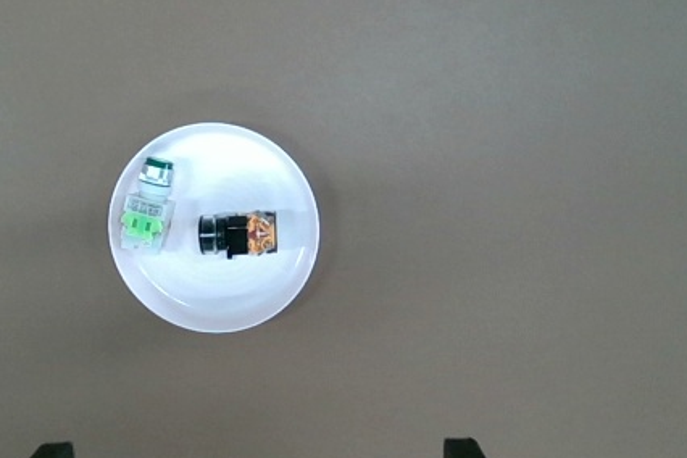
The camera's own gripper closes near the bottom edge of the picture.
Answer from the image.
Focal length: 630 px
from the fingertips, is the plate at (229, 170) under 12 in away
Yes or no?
no

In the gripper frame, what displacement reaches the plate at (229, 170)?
1.9 in left, 2.5 in up, 15.5 in forward

